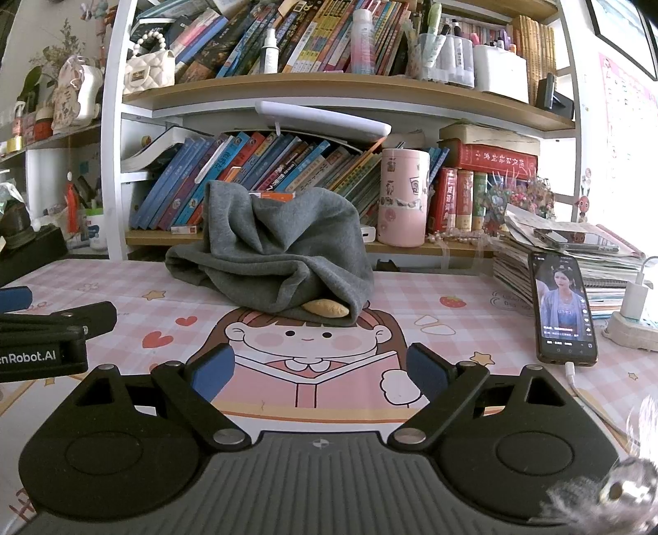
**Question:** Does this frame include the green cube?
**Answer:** no

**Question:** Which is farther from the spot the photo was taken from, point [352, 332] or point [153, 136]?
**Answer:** It would be point [153, 136].

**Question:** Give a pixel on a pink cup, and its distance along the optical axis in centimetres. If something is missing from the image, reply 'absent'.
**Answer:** [403, 198], 47.5 cm

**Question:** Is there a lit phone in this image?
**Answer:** yes

